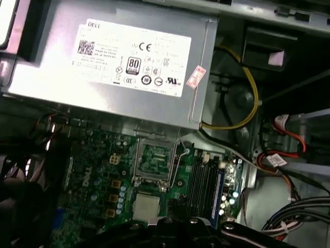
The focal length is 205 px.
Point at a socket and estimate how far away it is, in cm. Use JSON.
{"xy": [155, 159], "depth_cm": 27.1}
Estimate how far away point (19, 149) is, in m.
0.158
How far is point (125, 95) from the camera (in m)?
0.135
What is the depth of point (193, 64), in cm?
13.9
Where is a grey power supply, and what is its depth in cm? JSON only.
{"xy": [103, 62], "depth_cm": 13.7}
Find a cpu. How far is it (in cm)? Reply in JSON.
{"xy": [147, 206], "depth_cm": 26.1}
